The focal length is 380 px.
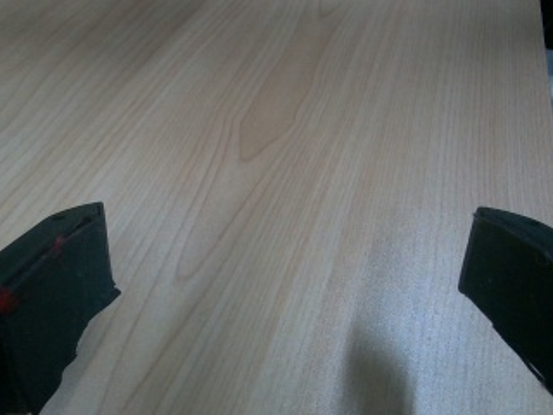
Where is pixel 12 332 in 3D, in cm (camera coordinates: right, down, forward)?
(-4.2, 2.0, 5.7)

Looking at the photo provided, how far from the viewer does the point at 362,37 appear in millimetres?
222

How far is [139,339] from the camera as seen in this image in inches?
4.47

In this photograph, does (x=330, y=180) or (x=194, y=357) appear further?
(x=330, y=180)

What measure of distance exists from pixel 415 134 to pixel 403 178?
0.097ft

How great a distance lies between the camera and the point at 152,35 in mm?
211

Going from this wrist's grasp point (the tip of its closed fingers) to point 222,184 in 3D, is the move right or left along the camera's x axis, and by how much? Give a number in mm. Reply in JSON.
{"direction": "left", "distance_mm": 24}

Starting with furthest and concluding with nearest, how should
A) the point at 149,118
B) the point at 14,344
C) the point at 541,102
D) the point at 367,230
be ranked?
the point at 541,102 > the point at 149,118 > the point at 367,230 > the point at 14,344

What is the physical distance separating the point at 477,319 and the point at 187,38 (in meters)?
0.196

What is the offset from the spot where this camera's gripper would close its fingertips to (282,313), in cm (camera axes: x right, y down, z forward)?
(0.0, 2.7, 0.8)

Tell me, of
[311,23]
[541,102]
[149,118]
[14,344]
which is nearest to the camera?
[14,344]

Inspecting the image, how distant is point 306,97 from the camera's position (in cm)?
18.7

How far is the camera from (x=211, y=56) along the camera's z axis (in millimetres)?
203

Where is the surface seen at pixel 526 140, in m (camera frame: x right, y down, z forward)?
(0.114, -0.030, 0.179)

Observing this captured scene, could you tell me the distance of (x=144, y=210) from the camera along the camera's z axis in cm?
14.2

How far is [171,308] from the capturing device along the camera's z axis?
0.394ft

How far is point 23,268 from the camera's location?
61 millimetres

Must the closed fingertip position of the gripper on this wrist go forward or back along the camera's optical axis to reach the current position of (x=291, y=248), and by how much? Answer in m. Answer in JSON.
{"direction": "forward", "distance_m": 0.023}

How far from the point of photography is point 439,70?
0.208 m

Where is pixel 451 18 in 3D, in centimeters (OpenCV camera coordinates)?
(10.9, -11.8, 24.1)

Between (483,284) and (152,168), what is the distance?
0.123 m

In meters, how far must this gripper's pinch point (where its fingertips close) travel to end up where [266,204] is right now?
0.035

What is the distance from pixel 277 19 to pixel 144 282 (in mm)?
180

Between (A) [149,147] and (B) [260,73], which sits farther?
(B) [260,73]

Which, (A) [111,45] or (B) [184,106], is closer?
(B) [184,106]

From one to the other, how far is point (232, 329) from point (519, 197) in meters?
0.127

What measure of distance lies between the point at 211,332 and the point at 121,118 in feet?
0.361
